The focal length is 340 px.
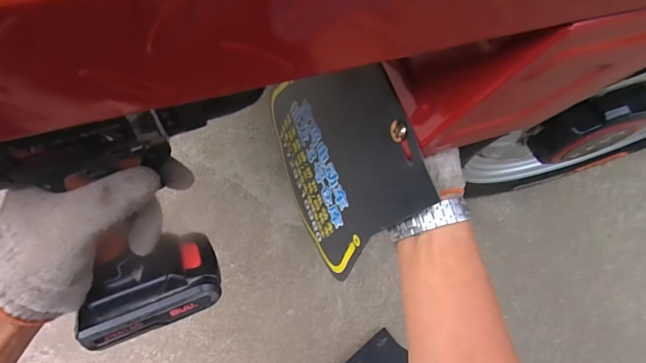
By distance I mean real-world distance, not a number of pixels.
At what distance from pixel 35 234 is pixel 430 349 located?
259 millimetres

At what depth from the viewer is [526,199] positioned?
65.6cm

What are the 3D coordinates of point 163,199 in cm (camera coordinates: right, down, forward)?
(-30.2, 3.5, 65.4)

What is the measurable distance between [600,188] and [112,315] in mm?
809

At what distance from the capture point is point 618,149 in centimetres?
53.3

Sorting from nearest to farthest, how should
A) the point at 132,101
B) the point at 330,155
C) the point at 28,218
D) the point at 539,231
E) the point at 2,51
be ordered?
the point at 2,51 < the point at 132,101 < the point at 28,218 < the point at 330,155 < the point at 539,231

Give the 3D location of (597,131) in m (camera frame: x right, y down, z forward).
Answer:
(0.319, -0.058, 0.400)

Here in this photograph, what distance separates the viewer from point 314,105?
32.7cm

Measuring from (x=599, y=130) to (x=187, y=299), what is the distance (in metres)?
0.470

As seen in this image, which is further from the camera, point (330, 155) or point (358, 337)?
point (358, 337)

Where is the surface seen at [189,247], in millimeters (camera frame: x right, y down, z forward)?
(-119, 59, 307)

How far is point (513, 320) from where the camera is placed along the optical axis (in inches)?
23.30

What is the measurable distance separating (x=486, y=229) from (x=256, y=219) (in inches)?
16.82

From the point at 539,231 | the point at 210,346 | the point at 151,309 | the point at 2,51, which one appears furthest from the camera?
the point at 539,231

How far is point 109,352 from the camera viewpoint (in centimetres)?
57.0

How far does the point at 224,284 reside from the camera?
603 mm

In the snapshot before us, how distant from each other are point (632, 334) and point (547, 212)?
231 millimetres

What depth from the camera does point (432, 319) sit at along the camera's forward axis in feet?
0.794

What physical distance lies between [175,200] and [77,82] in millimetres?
592

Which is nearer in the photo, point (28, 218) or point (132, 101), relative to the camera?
point (132, 101)

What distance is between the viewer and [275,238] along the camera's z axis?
0.638m

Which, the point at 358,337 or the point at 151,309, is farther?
the point at 358,337

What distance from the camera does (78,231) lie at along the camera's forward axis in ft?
0.673
